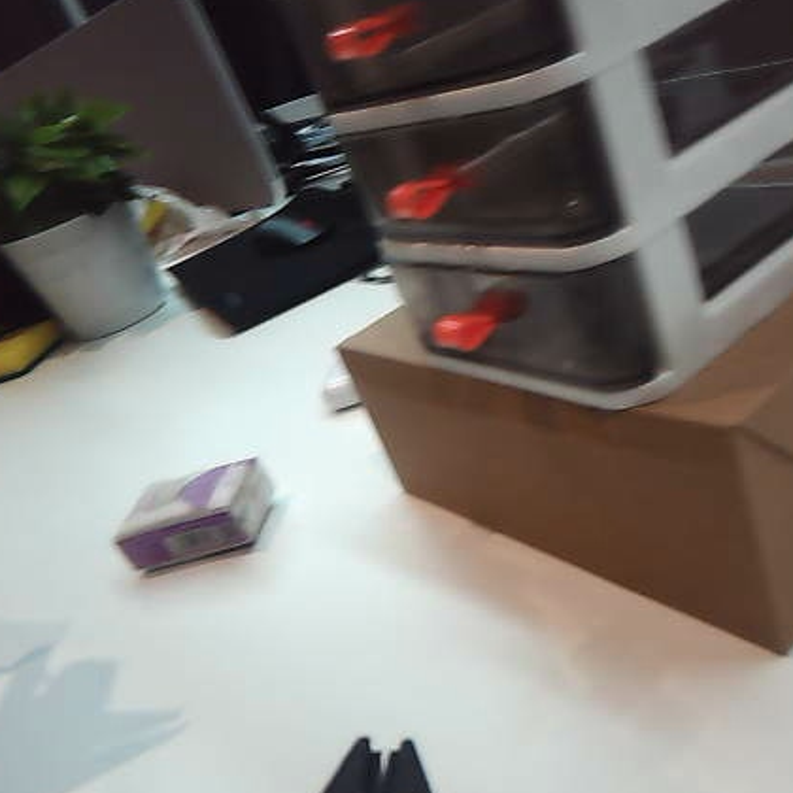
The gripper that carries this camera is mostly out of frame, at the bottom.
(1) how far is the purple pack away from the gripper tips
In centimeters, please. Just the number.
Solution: 39.3
